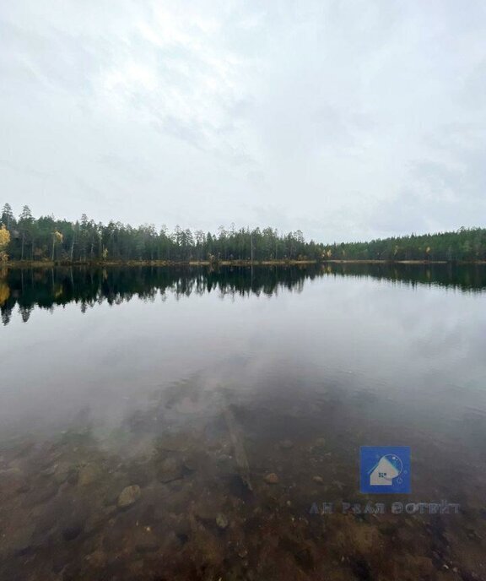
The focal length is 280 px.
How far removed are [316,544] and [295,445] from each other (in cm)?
382

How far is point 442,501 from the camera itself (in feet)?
27.2

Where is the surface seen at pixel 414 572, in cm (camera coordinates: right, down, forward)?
(384, 629, 634)

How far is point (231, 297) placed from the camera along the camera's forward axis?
49.1 m

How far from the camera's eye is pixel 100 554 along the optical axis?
6680mm

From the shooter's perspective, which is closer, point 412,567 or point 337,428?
point 412,567

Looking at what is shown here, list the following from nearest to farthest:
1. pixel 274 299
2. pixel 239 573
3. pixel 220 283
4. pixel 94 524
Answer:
pixel 239 573, pixel 94 524, pixel 274 299, pixel 220 283

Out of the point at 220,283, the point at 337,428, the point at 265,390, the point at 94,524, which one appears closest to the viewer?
the point at 94,524

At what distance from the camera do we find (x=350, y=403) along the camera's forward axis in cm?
1406

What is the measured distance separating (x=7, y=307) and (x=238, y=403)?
38.9m

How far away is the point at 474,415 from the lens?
13195mm

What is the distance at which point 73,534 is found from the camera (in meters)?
7.15

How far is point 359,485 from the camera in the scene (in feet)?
29.0

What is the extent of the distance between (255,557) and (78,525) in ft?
15.3

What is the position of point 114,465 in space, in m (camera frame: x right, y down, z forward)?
(-4.35, 5.92, 9.59)

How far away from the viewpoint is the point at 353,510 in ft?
26.0

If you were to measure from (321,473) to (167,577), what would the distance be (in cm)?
524

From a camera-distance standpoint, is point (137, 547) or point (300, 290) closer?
point (137, 547)

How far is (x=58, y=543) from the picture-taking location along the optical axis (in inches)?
272

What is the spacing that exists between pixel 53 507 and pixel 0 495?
6.01 ft

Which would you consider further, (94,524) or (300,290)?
(300,290)

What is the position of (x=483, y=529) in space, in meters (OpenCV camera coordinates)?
(6.24, 6.17, 7.34)

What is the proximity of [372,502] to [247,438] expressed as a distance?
183 inches
